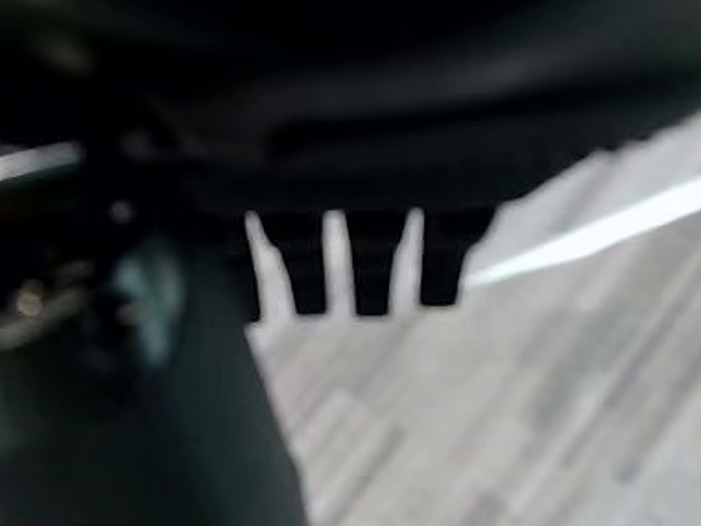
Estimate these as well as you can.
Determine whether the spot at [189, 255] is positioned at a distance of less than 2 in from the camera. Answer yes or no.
No
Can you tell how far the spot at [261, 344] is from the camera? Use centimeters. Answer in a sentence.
Relative to the camera, the spot at [261, 344] sits at a depth of 76.9 cm.
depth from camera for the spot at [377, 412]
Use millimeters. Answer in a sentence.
Along the camera's viewing axis, the spot at [377, 412] is 696 mm out.
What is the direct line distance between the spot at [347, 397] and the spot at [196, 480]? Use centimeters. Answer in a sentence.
distance from the spot at [347, 397] to the spot at [196, 480] is roughly 64.4 cm
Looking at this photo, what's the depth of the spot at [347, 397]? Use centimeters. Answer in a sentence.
Seen from the camera, the spot at [347, 397] lies at a depth of 71.3 cm.
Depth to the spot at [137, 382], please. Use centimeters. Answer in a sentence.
The spot at [137, 382] sits 7.5 cm from the camera.
